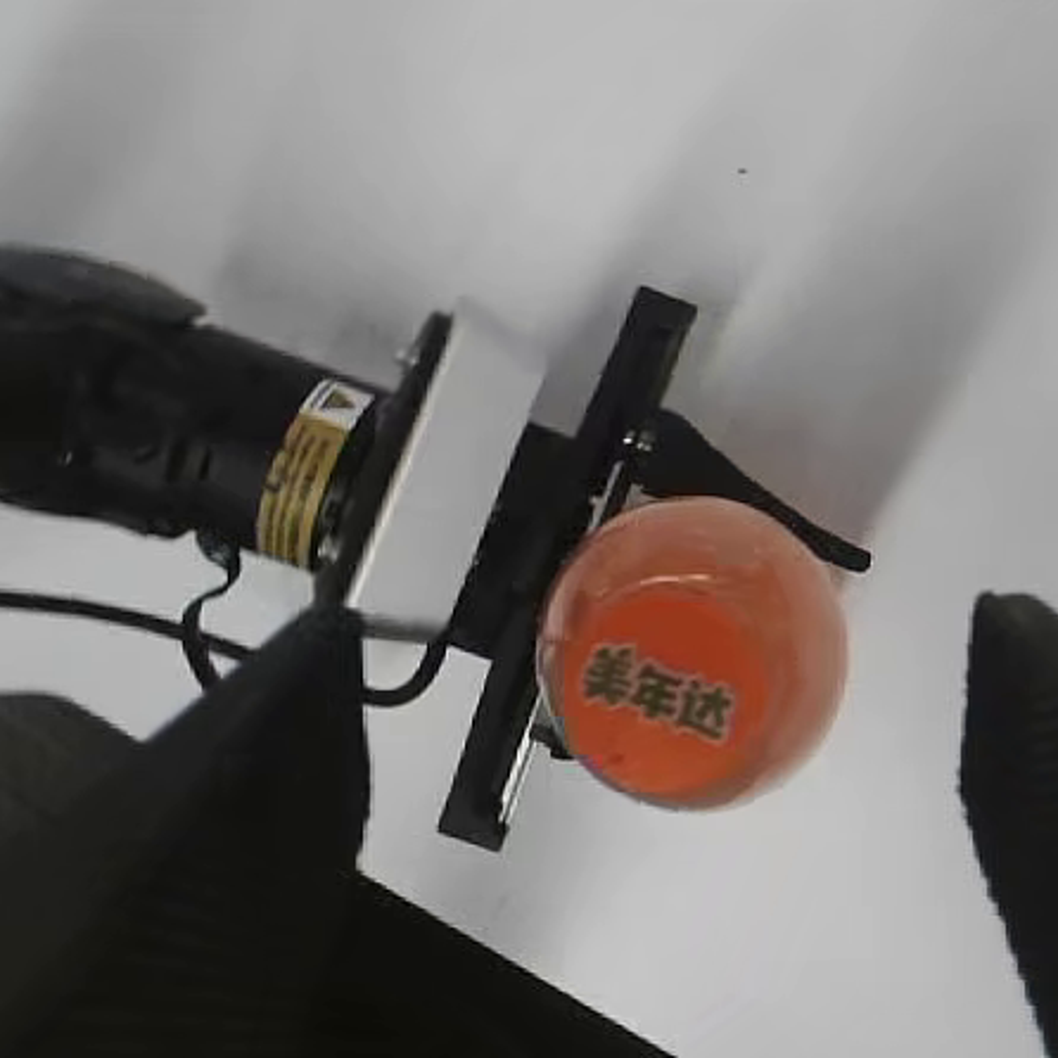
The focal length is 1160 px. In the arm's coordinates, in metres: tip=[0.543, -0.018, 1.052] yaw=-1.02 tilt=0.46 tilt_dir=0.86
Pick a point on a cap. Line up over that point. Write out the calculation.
Cap: at (672, 689)
Where the gripper would land: (714, 626)
Error right in the picture ≈ -0.007 m
Error up in the picture ≈ -0.009 m
Picture right, in the arm's axes = (cos(yaw), sin(yaw)) = (cos(-1.02), sin(-1.02)) = (0.523, -0.852)
Picture up, in the arm's axes = (-sin(yaw), cos(yaw)) = (0.852, 0.523)
Move = error right × picture right + error up × picture up = -0.007 × (0.523, -0.852) + (-0.009) × (0.852, 0.523) = (-0.011, 0.001) m
New position = tip + move = (0.543, -0.018) + (-0.011, 0.001) = (0.532, -0.017) m
Distance to move = √((-0.011)² + 0.001²) = 0.011 m
Lined up already (within 0.02 m)? 0.011 < 0.02, so yes
